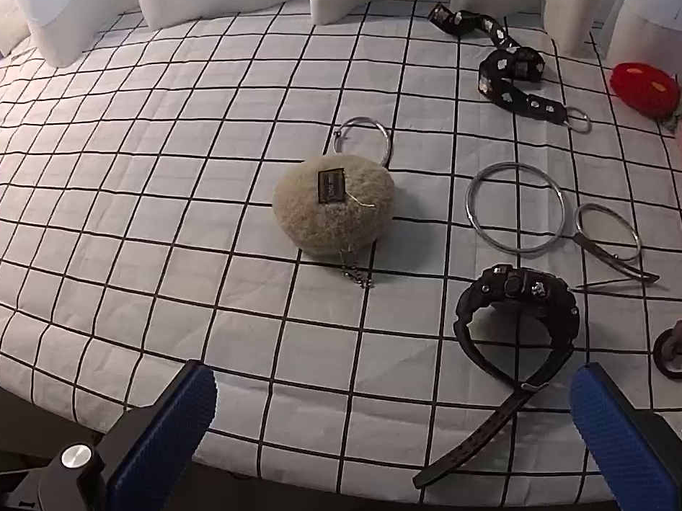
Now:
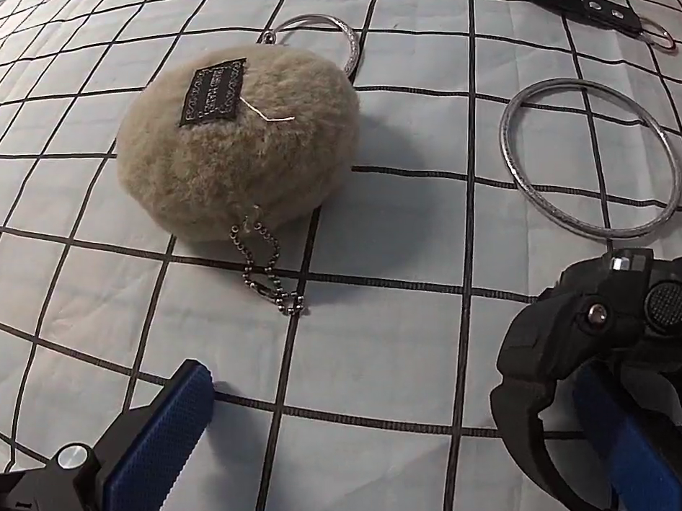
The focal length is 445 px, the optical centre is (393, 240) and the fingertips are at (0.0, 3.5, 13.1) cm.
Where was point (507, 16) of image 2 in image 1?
[477, 117]
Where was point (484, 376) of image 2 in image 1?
[452, 315]
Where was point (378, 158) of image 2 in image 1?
[403, 212]
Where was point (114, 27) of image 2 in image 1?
[220, 106]
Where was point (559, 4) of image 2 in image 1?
[511, 105]
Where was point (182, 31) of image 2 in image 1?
[276, 118]
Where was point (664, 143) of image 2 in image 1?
[560, 199]
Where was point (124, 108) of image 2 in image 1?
[251, 174]
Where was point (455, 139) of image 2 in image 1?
[442, 201]
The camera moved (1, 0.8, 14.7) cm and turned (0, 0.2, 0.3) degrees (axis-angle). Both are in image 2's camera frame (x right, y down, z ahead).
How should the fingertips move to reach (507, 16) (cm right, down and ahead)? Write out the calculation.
In image 1: (477, 117)
Lens distortion: too large to triangulate
Estimated depth ≈ 18.3 cm
Right of the camera ≈ 5.3 cm
Down from the camera ≈ -10.4 cm
Offset = (right, down, depth) - fingertips = (5.3, -10.4, 18.3) - (0.0, 3.5, 13.1) = (5.3, -13.9, 5.2) cm
Would the fingertips close on that exact spot? no
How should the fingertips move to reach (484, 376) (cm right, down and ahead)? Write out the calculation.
In image 1: (452, 315)
Lens distortion: too large to triangulate
Estimated depth ≈ 11.1 cm
Right of the camera ≈ 2.4 cm
Down from the camera ≈ 3.6 cm
Offset = (right, down, depth) - fingertips = (2.4, 3.6, 11.1) - (0.0, 3.5, 13.1) = (2.4, 0.1, -2.0) cm
Would the fingertips close on that exact spot? maybe
